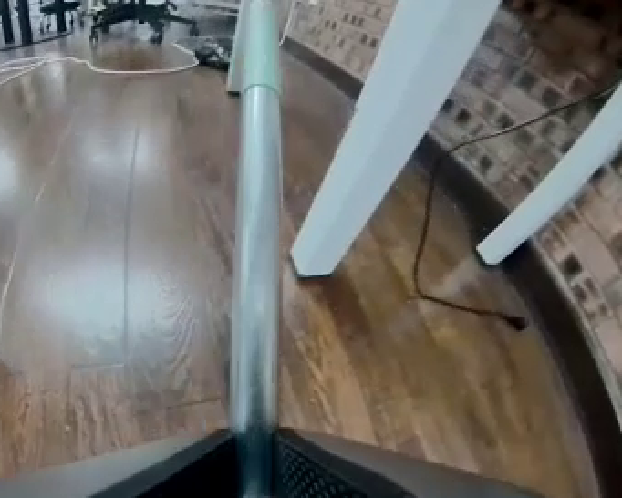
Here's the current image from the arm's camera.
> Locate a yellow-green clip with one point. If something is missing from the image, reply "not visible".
not visible
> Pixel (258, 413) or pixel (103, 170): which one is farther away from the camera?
Pixel (103, 170) sits farther back.
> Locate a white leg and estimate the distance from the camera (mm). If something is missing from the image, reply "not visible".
(396, 110), 237 mm
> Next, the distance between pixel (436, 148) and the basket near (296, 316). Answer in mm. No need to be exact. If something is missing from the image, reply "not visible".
not visible
